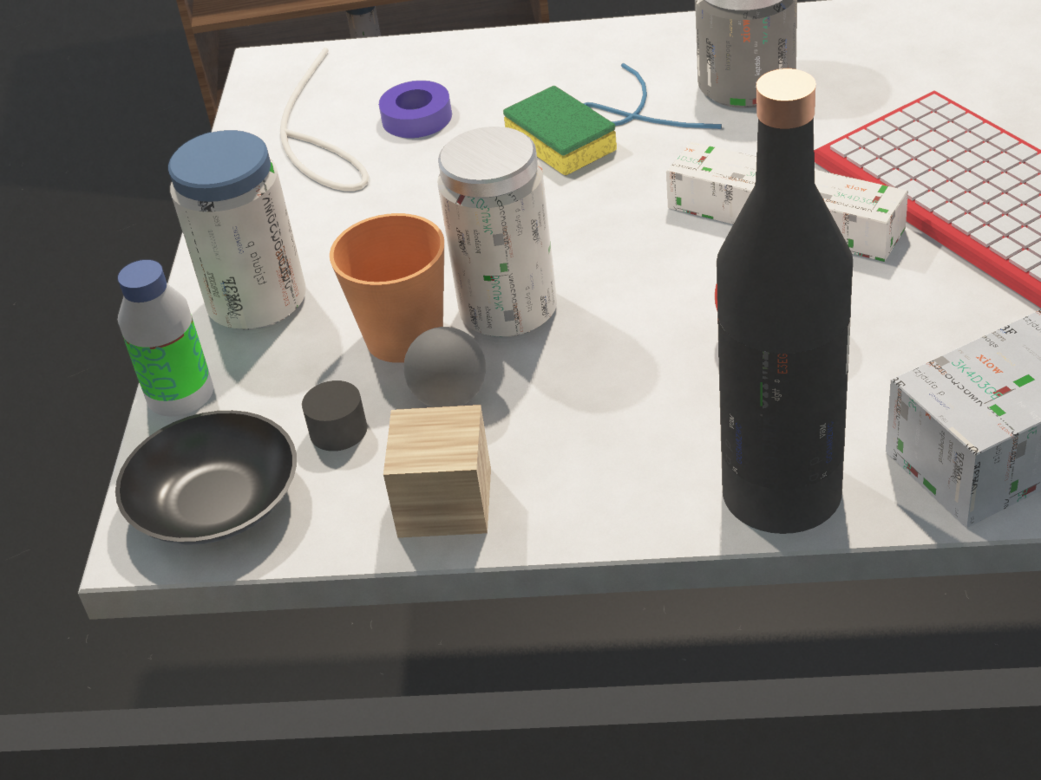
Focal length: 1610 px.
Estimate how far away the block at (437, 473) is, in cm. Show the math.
Physical size ≈ 8.1 cm
Edge pixels: (434, 408), (440, 535)
Size in pixels = sqrt((440 - 434)^2 + (535 - 408)^2) = 127 px
Depth = focal length * physical size / size in pixels = 1610 * 8.1 / 127 = 102.7 cm
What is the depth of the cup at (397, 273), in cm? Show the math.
Physical size ≈ 9.3 cm
Edge pixels: (373, 217), (423, 332)
Size in pixels = sqrt((423 - 373)^2 + (332 - 217)^2) = 125 px
Depth = focal length * physical size / size in pixels = 1610 * 9.3 / 125 = 119.8 cm
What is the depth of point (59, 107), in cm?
277.5
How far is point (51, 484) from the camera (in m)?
2.078
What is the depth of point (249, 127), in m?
1.411
